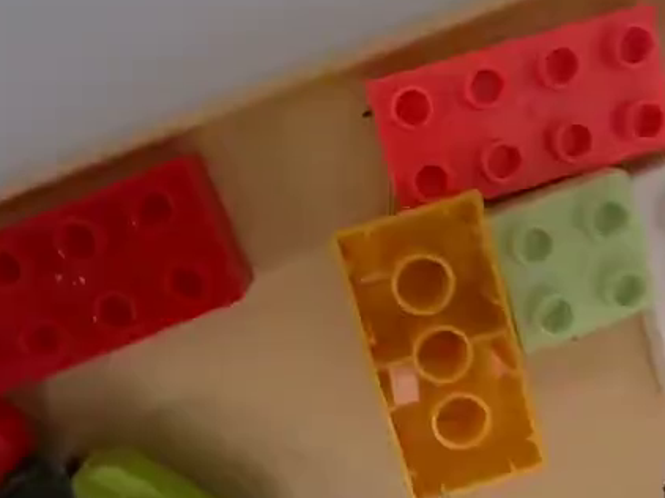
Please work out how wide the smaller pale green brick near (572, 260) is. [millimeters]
I'd say 32 mm.
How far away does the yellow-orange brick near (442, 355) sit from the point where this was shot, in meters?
Approximately 0.133 m.
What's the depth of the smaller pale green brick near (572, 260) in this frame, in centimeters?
13.4 cm or so.
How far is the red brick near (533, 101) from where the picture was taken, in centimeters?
I'd say 13.4 cm.
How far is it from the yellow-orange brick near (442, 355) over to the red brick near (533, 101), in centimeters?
The distance is about 5.9 cm.
